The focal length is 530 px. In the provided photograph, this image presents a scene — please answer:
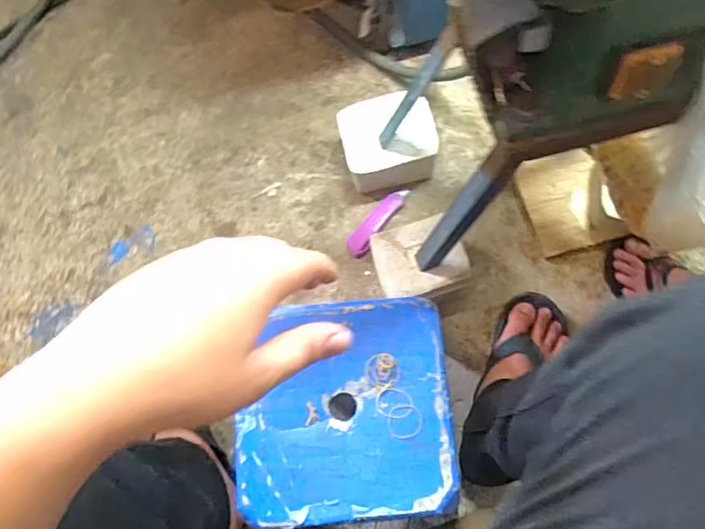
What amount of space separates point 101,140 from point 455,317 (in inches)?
28.20

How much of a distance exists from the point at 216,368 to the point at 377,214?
2.197 feet

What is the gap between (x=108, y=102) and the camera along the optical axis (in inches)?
40.53

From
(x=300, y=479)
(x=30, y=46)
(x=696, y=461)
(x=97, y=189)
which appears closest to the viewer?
(x=696, y=461)

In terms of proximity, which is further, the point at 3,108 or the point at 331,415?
the point at 3,108

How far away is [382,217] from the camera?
3.002ft

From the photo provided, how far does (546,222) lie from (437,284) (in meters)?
0.233

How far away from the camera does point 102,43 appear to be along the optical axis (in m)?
1.084

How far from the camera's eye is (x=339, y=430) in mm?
638

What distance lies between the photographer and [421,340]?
652 millimetres

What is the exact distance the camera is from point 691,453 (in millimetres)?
288

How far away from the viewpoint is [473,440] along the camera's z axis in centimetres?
72.3

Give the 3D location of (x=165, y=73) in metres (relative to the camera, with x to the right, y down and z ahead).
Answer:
(-0.355, -0.365, 1.037)

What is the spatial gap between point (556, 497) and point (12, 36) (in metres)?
1.253

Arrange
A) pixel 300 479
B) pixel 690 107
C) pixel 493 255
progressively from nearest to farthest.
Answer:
pixel 690 107
pixel 300 479
pixel 493 255

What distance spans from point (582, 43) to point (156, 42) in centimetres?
87.3

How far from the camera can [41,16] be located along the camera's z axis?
1.108 m

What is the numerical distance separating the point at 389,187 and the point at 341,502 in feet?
1.690

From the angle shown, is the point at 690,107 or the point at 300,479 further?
the point at 300,479

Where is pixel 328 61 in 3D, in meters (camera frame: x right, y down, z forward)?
(-0.045, -0.388, 1.020)

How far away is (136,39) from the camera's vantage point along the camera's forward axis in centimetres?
106.6

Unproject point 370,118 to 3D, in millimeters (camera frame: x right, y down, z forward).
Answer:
(30, -238, 861)

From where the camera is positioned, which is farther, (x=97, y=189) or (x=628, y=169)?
(x=97, y=189)
